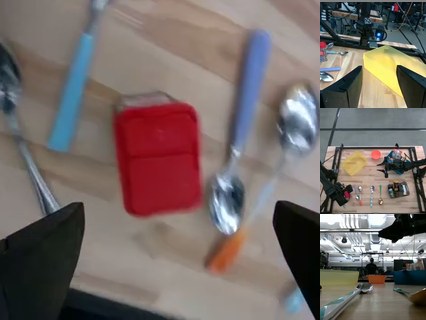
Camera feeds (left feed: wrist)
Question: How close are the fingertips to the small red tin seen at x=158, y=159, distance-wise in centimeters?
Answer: Around 5.7cm, I'd say.

